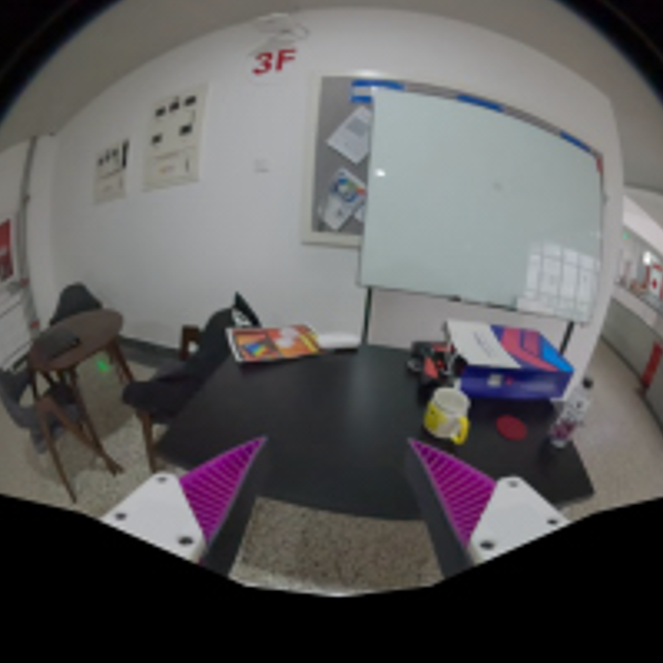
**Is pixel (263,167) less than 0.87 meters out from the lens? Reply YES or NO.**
NO

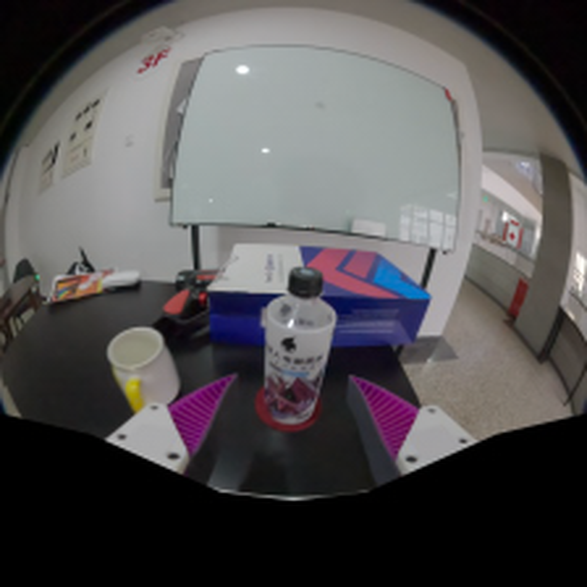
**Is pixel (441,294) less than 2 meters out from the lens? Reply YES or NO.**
YES

